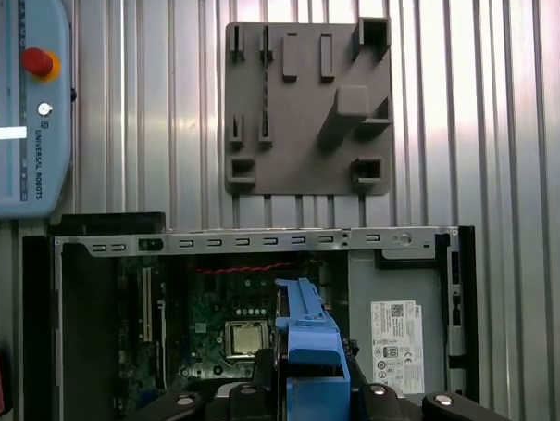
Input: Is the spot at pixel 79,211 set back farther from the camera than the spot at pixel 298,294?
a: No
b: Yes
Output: b
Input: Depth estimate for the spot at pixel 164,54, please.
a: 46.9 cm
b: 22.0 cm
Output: a
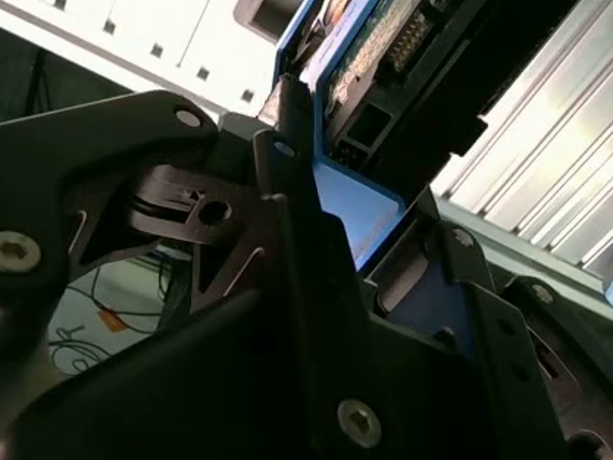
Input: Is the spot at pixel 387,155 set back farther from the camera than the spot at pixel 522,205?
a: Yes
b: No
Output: b
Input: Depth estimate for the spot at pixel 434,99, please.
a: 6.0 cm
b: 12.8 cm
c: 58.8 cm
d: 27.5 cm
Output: b
